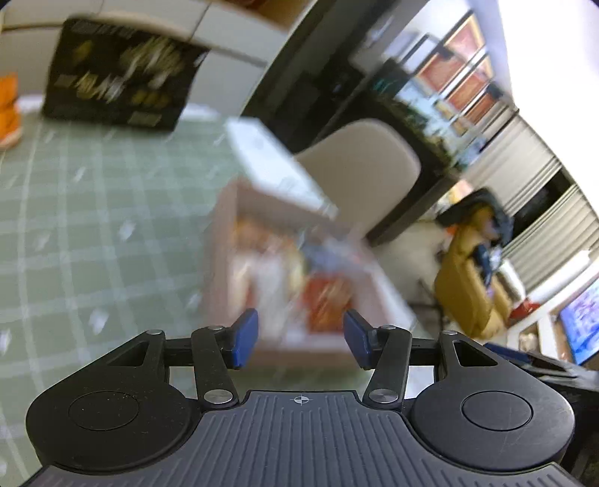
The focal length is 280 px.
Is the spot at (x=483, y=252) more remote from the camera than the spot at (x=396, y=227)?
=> no
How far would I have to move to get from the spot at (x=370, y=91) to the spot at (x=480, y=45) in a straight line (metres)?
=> 1.66 metres
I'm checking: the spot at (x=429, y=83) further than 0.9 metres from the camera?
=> yes
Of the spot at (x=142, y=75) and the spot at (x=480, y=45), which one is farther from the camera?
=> the spot at (x=480, y=45)
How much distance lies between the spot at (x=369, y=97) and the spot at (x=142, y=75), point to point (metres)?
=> 2.01 metres
